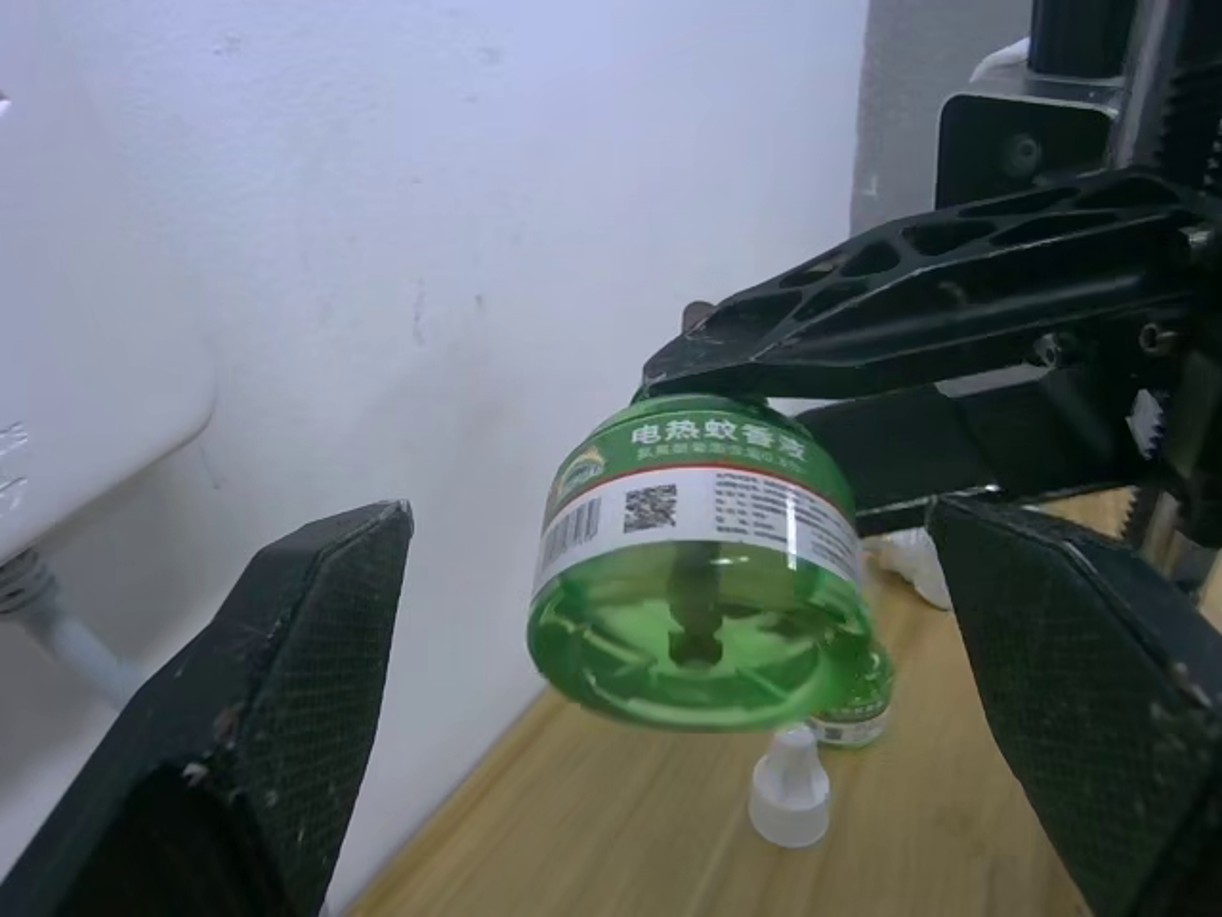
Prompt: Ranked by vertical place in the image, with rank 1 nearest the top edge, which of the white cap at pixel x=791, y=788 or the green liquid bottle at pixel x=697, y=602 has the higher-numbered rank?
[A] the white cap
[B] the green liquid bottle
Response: A

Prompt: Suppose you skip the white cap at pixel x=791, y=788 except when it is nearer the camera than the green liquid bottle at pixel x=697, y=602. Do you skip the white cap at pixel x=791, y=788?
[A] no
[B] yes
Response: B

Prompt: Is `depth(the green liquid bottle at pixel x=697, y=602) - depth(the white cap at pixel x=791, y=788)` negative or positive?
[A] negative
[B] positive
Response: A

